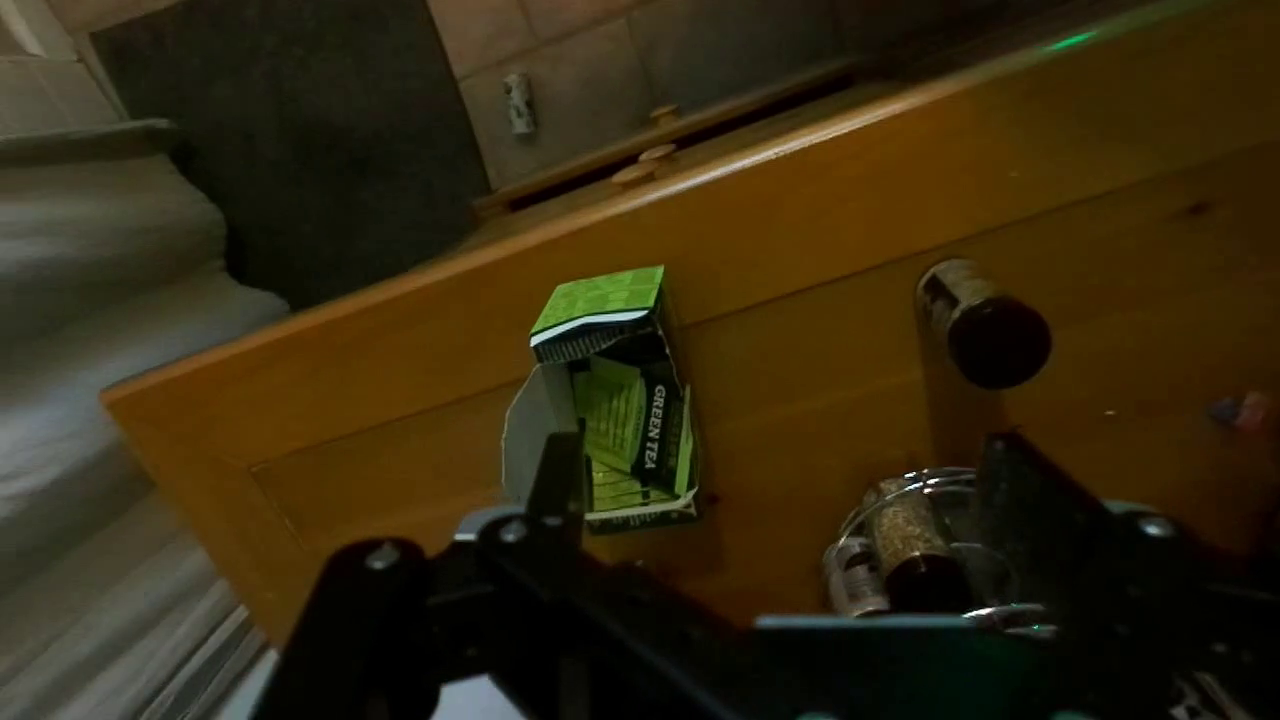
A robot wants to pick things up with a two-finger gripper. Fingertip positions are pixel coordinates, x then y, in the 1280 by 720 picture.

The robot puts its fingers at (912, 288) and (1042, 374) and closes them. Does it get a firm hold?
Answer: Yes

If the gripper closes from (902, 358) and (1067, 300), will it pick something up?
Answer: Yes

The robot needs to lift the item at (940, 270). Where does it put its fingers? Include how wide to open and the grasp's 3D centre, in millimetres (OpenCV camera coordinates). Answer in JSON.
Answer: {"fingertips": [[930, 369], [1036, 280]], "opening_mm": 66, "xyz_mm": [171, -19, 372]}

